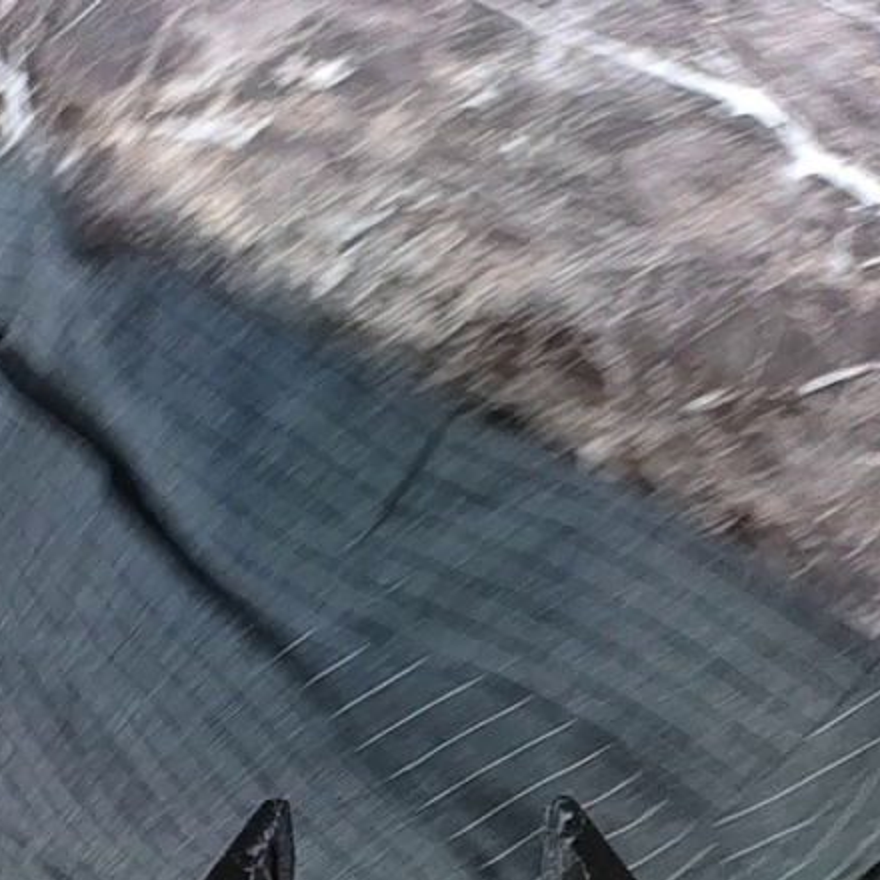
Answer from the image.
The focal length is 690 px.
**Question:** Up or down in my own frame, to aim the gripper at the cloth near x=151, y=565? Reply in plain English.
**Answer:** In the gripper frame, the vertical direction toward the cloth near x=151, y=565 is down.

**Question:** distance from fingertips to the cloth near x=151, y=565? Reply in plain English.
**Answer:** From the fingertips, the distance to the cloth near x=151, y=565 comes to 14 cm.

